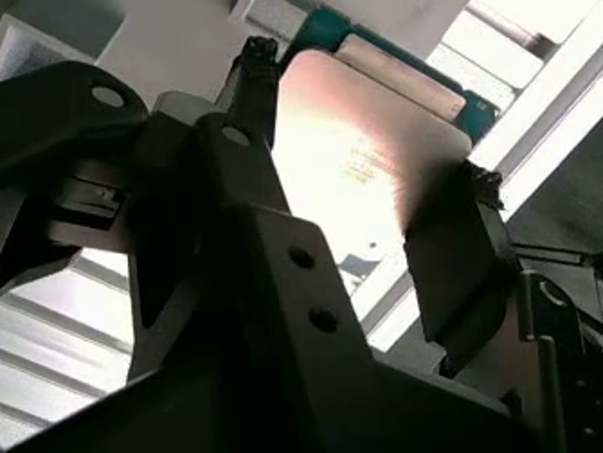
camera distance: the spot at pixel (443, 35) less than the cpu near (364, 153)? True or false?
False.

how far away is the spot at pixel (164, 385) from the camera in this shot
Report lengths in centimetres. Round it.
Maybe 7 cm.

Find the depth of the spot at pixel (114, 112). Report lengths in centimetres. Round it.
I'd estimate 10 cm.

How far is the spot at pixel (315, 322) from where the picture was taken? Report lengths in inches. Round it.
Close to 3 in.

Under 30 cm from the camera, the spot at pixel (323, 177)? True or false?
True.

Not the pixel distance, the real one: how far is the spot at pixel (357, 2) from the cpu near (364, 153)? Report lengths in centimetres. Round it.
Around 14 cm, point to point.

